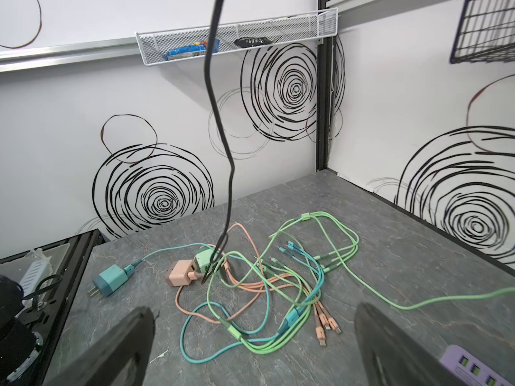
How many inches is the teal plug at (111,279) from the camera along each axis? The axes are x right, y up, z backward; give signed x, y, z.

(-10.7, -6.2, -16.2)

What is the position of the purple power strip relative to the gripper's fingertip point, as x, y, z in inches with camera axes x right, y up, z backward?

(9.3, -5.2, -5.7)

